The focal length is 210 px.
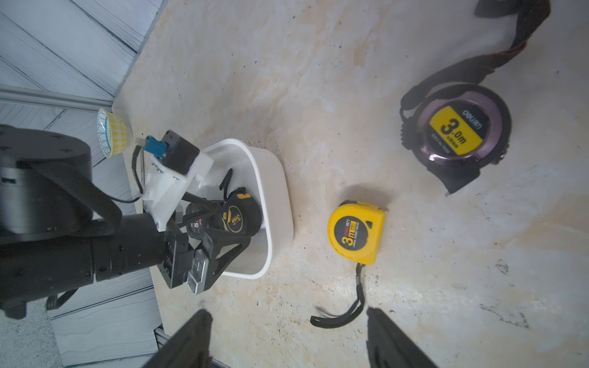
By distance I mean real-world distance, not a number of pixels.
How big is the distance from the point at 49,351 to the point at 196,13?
0.798 m

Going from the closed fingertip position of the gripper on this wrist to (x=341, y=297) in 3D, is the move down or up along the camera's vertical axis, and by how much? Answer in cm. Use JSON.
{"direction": "down", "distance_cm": 7.0}

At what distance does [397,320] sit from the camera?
0.736 ft

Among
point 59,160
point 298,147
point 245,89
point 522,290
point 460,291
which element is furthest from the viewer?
point 245,89

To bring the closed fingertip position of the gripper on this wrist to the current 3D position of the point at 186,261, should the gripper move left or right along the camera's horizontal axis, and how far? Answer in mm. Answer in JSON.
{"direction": "left", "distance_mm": 109}

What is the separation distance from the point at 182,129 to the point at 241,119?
0.609 feet

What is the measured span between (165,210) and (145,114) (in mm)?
438

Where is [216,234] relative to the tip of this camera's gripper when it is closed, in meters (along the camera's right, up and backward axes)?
(-0.079, 0.012, -0.125)

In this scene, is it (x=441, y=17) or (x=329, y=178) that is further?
(x=329, y=178)

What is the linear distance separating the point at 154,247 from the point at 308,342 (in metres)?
0.243

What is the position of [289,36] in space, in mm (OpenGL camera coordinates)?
(-1, 178, -249)

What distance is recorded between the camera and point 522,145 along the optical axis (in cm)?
15.1

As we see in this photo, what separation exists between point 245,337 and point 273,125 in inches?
14.51

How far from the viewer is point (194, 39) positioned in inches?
14.05

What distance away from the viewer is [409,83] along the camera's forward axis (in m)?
0.185

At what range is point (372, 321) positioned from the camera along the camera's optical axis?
0.087 metres

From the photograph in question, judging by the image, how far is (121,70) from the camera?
56.3 centimetres

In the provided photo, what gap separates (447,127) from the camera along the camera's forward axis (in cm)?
14.9

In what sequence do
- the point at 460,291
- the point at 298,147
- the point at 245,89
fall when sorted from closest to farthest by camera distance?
the point at 460,291 < the point at 298,147 < the point at 245,89

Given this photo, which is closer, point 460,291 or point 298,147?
point 460,291

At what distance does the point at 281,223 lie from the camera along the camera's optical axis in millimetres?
250

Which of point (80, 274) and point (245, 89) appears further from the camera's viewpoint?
point (245, 89)

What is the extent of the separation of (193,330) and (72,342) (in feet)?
2.580

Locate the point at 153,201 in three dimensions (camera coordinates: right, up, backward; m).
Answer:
(-0.138, -0.005, -0.209)

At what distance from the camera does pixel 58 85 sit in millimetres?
559

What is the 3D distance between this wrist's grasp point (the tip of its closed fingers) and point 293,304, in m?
0.240

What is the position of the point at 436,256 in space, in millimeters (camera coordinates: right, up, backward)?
(137, -54, -194)
